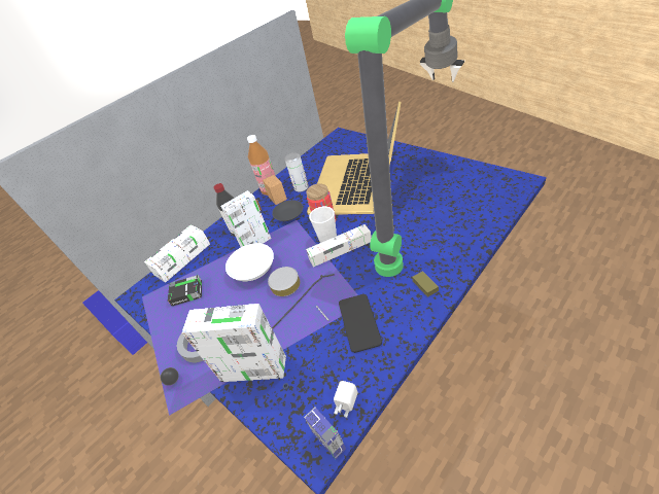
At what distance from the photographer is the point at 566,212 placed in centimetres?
233.8

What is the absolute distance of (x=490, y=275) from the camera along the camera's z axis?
2.126 meters

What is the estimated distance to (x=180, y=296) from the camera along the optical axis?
3.714ft

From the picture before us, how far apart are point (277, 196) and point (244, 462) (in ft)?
3.747

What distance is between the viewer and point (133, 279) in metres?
1.369

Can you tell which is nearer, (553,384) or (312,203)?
(312,203)

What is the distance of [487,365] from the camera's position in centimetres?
178.2

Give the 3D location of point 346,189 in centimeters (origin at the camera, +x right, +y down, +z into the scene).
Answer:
(5.8, -19.5, 136.5)

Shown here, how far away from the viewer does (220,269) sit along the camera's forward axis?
1.223 meters

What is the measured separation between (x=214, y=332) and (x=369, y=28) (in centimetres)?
63.1

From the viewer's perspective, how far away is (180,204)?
140.5 cm

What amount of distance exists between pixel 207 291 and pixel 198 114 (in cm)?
60.2

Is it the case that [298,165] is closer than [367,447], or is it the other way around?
[298,165]

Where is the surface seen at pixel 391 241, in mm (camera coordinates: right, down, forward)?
(156, -14, 1000)

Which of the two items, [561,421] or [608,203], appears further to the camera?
[608,203]

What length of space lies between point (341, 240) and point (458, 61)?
0.569 metres

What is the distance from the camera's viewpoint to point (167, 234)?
4.614 feet
